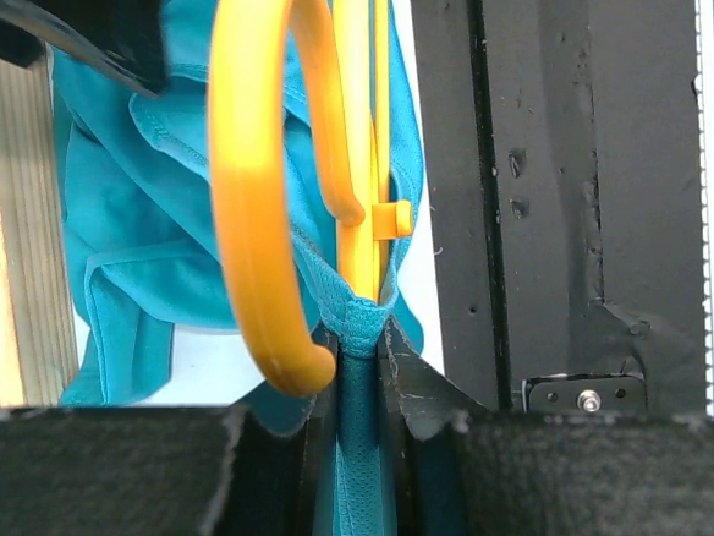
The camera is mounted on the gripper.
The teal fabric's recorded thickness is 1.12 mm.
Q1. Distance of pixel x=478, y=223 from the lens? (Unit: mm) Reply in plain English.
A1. The depth is 307 mm.

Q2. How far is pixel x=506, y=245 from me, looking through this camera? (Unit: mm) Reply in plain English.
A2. Looks like 299 mm.

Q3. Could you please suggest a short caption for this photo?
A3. Gripper pinching fabric beside a hanger

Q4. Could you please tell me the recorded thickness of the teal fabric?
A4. The recorded thickness of the teal fabric is 1.12 mm.

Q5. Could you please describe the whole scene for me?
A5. Dark gripper fingers at the bottom of the view are pinching a piece of teal fabric, with a yellow-orange plastic hanger right by it. More of the fabric lies bunched over a white surface, with a strip of wood at the left. A worn black surface with dents and a metal screw fills the right side.

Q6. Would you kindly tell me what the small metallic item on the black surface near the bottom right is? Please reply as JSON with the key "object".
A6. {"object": "screw"}

